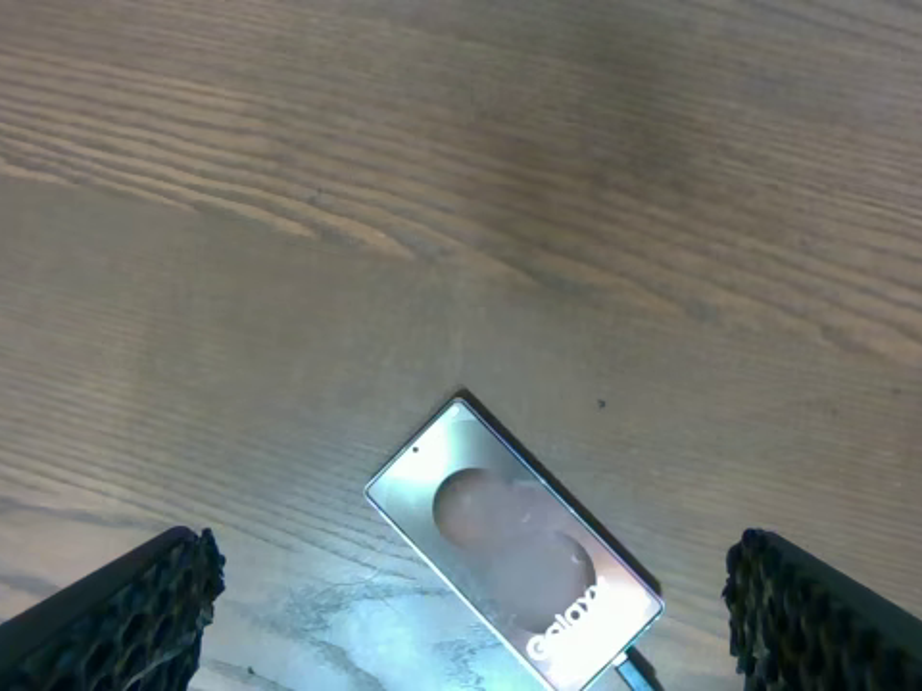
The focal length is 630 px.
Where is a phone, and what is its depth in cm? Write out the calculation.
Location: (467, 498)
Edge pixels: (412, 438), (619, 655)
Apparent size = √((619 − 412)² + (655 − 438)²) = 300 px
Actual size ≈ 16.3 cm
Depth = focal length × actual size ÷ apparent size = 630 × 16.3 ÷ 300 = 34.2 cm
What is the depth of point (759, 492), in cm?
35.1
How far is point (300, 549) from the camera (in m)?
0.353
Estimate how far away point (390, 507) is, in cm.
35.0
